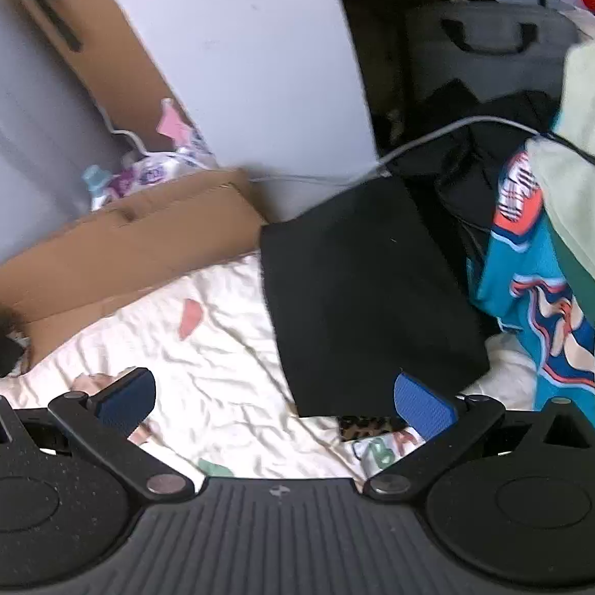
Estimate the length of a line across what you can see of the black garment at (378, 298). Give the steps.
Actual size: about 26.1 cm
Opposite edges: (275, 334), (452, 273)
Size in the image = sqrt((452 - 275)^2 + (334 - 273)^2) = 187 px
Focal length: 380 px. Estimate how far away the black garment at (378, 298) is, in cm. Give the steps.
Depth = focal length * actual size / size in the image = 380 * 26.1 / 187 = 53.0 cm
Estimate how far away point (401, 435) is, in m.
0.467
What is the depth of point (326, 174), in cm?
60.0
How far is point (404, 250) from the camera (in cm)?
51.6
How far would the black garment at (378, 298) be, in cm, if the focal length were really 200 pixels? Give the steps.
Depth = focal length * actual size / size in the image = 200 * 26.1 / 187 = 27.9 cm
